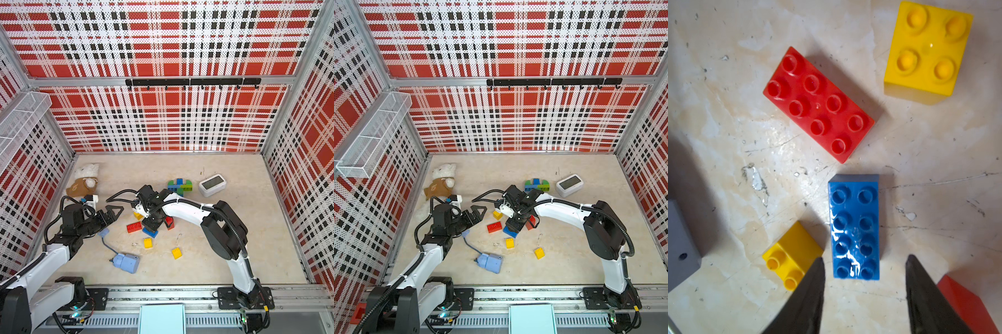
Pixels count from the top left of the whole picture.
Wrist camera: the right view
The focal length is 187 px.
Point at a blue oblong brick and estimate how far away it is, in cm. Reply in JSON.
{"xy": [854, 229], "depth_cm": 12.0}
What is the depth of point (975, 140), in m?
0.122
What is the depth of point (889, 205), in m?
0.135
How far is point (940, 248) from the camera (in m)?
0.136
